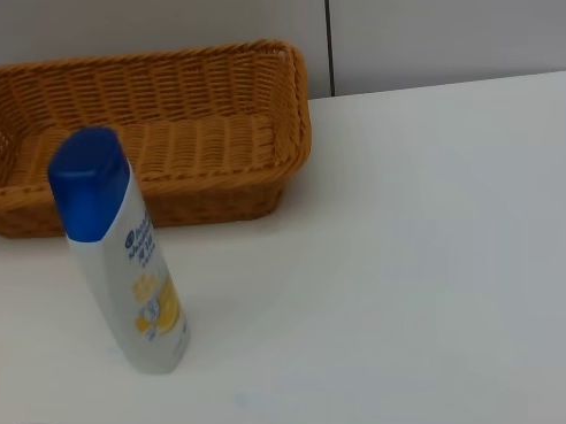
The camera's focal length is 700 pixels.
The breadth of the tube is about four centimetres.
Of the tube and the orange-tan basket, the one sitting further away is the orange-tan basket.
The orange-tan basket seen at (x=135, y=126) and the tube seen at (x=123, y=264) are thirty-three centimetres apart.
